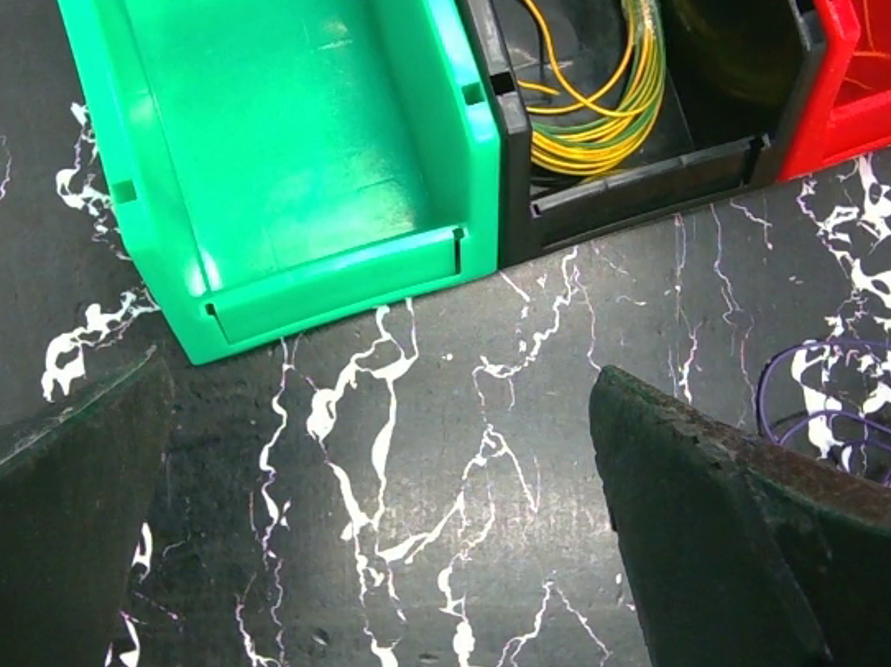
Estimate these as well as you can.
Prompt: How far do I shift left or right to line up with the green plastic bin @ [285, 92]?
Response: Left: 4.0 cm.

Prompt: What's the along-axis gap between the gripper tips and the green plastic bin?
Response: 17.2 cm.

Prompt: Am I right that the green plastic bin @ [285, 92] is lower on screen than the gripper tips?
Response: No.

